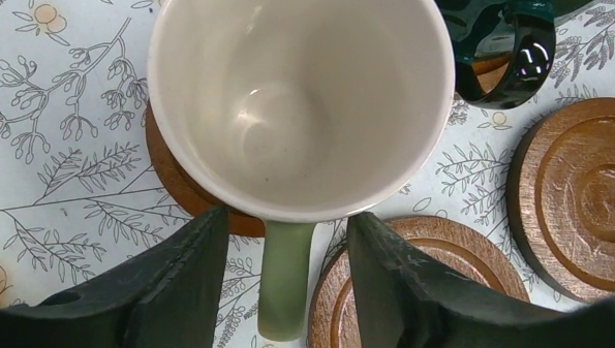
The pale green cup seen at (298, 68) is less than 20 cm from camera, true?
1: Yes
2: No
Answer:
1
depth of the spot at pixel (345, 87)
1: 34 cm
2: 71 cm
3: 16 cm
Answer:
3
Is the spot at pixel (56, 145) at a shallower depth than the spot at pixel (392, 261)?
1: Yes
2: No
Answer:
2
How far from the spot at pixel (56, 145) is the pale green cup seen at (298, 68)?
1: 21 cm
2: 8 cm
3: 13 cm
Answer:
3
Along the viewing direction, how far away is the spot at pixel (95, 186)?
1: 45 cm
2: 21 cm
3: 31 cm
Answer:
2
How far is the spot at pixel (95, 186) located from the spot at pixel (392, 261)?
1: 12 cm
2: 17 cm
3: 8 cm
4: 6 cm
Answer:
2
How far does the spot at pixel (185, 214) lie from the point of view of this shot?
1: 13 cm
2: 21 cm
Answer:
2
More than 9 cm between the camera and the spot at pixel (136, 176)?
1: No
2: Yes
Answer:
2
